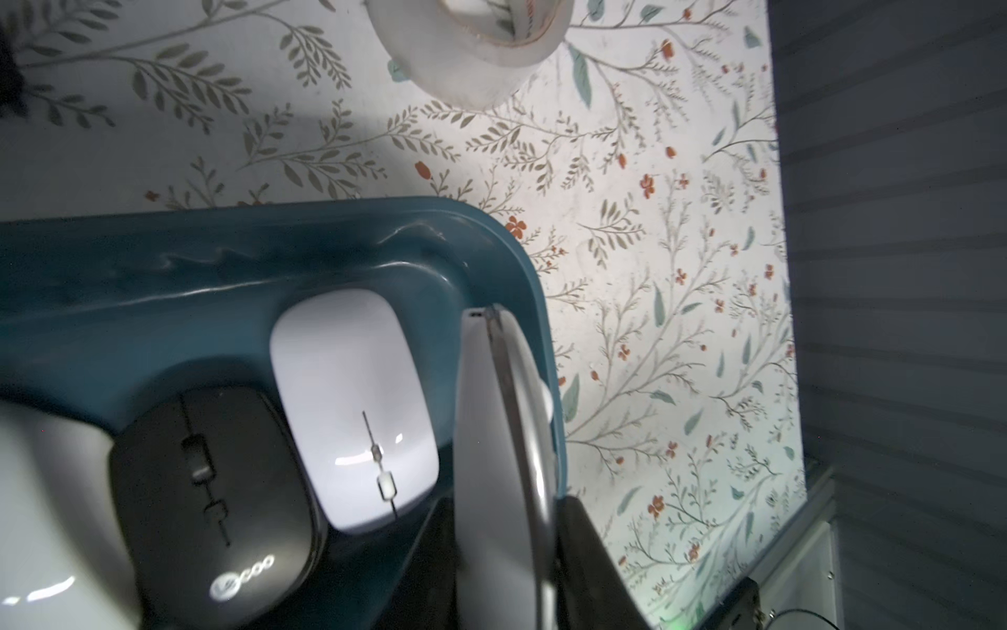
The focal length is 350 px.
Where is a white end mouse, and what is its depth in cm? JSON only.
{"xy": [344, 368], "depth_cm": 15.6}
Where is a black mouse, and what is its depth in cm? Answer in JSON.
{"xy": [222, 521], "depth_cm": 13.3}
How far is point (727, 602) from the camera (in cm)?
35.6
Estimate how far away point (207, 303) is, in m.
0.15
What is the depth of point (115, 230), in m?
0.09
